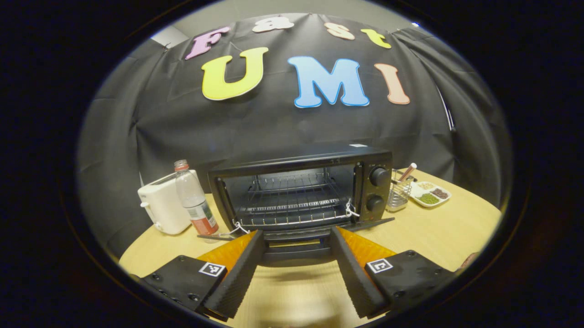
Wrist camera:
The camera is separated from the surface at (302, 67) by 493 millimeters.
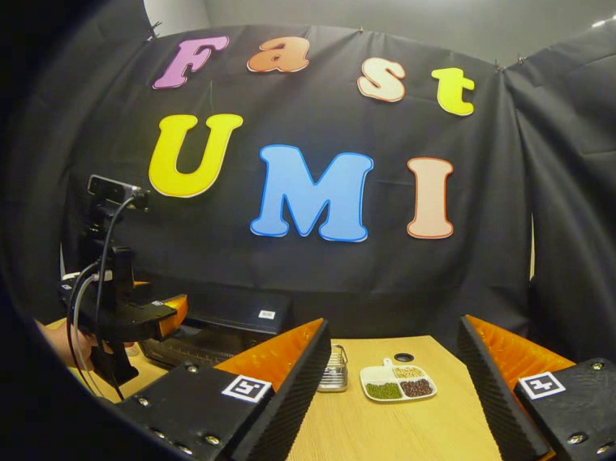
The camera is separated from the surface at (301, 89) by 789 millimeters.
